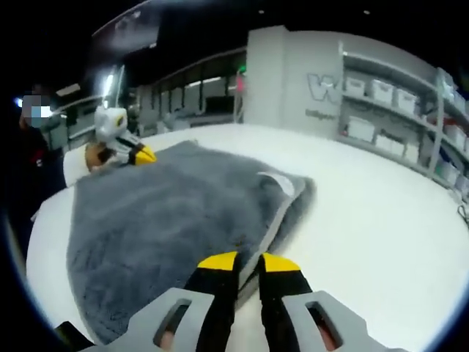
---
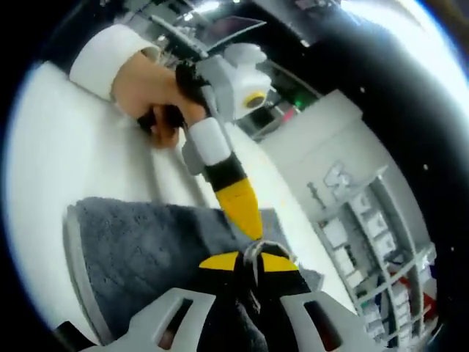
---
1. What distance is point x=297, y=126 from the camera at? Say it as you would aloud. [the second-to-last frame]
two thousand three hundred fifty-seven millimetres
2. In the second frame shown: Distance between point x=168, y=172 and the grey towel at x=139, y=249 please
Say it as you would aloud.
one hundred six millimetres
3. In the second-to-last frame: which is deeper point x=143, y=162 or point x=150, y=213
point x=143, y=162
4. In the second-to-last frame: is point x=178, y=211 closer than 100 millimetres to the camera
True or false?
false
